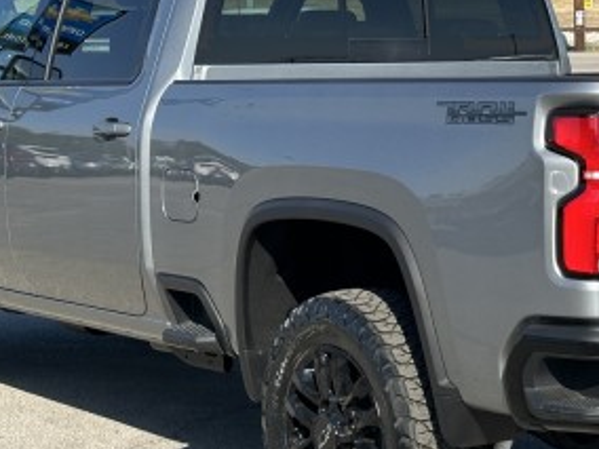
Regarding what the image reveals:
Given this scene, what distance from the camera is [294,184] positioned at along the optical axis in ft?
17.5

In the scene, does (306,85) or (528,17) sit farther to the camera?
(528,17)

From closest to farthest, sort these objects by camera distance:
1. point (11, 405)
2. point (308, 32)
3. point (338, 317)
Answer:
point (338, 317) < point (308, 32) < point (11, 405)

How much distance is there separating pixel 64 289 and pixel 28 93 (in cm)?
78

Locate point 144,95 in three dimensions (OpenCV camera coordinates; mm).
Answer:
(-535, -446, 6106)

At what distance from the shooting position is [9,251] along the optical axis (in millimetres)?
7059

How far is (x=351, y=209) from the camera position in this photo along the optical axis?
5126 millimetres

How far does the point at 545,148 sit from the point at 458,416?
0.86 m

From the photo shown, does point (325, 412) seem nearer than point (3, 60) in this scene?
Yes

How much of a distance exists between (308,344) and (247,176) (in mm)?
585

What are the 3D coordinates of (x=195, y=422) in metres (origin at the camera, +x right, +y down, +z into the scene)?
(-0.45, 0.85, 7.52)

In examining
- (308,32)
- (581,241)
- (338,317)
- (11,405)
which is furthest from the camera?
(11,405)

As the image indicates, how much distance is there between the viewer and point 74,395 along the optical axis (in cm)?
818

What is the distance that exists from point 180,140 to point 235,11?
0.60 meters

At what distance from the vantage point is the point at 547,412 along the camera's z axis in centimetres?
450

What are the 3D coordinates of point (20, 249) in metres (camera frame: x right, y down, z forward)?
(-1.10, 0.10, 6.96)

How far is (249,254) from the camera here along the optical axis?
565cm

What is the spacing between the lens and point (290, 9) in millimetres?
6305

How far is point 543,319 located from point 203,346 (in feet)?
5.89

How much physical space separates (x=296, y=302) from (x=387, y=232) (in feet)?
2.89

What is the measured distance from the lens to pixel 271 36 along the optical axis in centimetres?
625

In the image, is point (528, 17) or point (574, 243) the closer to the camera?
point (574, 243)

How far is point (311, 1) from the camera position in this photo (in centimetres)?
637
